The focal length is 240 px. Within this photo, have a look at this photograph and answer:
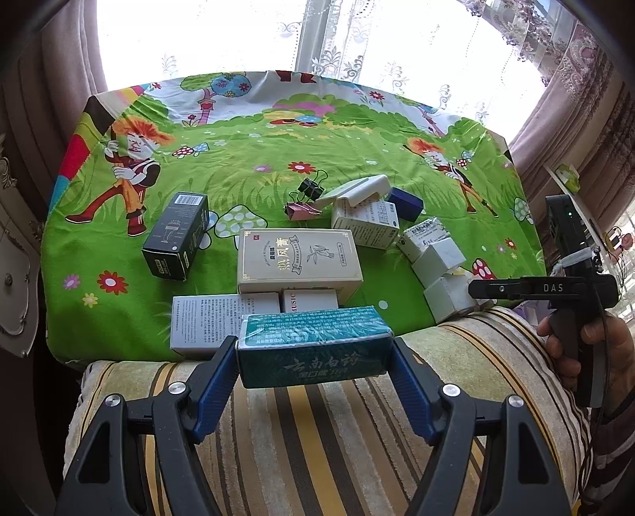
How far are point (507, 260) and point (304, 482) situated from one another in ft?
1.411

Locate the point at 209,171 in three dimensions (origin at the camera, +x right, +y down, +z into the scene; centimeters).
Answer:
(-14.7, -14.6, 30.3)

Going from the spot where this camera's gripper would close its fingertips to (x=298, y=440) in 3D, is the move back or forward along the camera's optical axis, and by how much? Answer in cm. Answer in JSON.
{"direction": "back", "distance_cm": 2.2}

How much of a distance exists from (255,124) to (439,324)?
458mm

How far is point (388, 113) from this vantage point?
524 mm

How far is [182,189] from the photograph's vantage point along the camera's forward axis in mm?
279

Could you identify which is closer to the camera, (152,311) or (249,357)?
(249,357)

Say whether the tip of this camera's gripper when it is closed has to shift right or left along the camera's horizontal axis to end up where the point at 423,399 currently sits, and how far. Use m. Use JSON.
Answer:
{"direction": "right", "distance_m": 0.037}

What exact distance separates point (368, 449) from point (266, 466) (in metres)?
0.055

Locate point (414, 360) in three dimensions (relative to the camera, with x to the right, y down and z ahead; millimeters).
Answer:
(41, 35, 89)

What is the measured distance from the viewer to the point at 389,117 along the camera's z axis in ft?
1.695

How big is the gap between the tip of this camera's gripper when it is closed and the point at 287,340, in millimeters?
33

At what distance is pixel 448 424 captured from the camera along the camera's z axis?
2.14 inches

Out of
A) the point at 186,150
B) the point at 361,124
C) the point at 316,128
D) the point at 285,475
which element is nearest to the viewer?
the point at 285,475

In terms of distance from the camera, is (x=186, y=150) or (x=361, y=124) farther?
(x=361, y=124)

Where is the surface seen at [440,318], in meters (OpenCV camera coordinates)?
(0.134, 0.047, 0.230)

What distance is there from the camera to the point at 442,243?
240mm

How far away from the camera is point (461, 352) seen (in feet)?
0.525

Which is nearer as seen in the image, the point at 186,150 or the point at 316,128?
the point at 186,150

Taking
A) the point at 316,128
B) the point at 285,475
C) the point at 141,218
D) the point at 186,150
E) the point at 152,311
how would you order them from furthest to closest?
the point at 316,128 > the point at 186,150 > the point at 141,218 > the point at 152,311 > the point at 285,475

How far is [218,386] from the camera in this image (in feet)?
0.264

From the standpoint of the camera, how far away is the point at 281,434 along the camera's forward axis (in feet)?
0.365

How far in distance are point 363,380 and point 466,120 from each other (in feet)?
2.333

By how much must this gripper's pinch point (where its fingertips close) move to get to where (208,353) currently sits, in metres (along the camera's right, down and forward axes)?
(-0.074, 0.022, 0.027)

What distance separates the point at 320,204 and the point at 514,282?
8.33 inches

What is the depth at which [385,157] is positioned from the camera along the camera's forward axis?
40.4 centimetres

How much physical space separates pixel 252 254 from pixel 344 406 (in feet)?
0.411
